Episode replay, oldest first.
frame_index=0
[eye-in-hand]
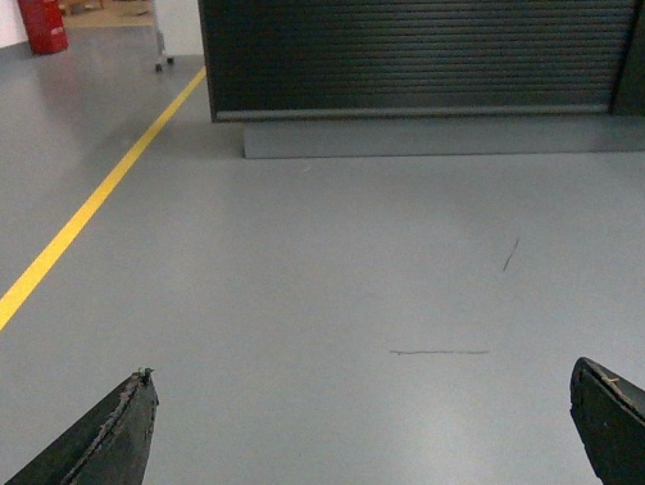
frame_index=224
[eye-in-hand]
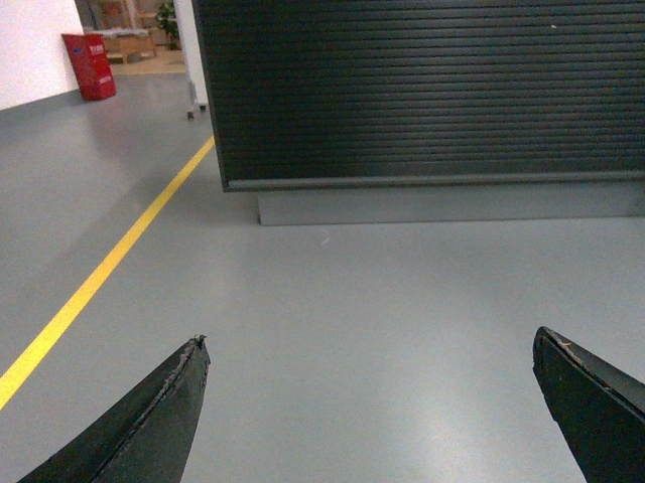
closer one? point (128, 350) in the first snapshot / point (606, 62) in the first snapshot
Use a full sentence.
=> Point (128, 350) in the first snapshot and point (606, 62) in the first snapshot differ in depth, and the closer of them is point (128, 350) in the first snapshot.
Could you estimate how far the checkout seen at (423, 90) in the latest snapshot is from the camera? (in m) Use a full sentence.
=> The distance from the camera to the checkout seen at (423, 90) in the latest snapshot is 1.09 meters.
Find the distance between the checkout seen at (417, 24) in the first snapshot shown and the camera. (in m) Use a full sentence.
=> Seen from the camera, the checkout seen at (417, 24) in the first snapshot shown lies at a depth of 1.57 meters.
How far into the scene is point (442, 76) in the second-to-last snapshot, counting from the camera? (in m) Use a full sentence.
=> In camera coordinates, point (442, 76) in the second-to-last snapshot has a depth of 1.63 meters.
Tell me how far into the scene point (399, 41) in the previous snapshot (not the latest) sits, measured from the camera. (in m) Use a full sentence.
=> The range from the camera to point (399, 41) in the previous snapshot (not the latest) is 1.59 meters.
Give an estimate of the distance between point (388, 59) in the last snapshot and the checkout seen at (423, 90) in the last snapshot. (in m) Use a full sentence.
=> The Euclidean distance from point (388, 59) in the last snapshot to the checkout seen at (423, 90) in the last snapshot measures 0.13 meters.
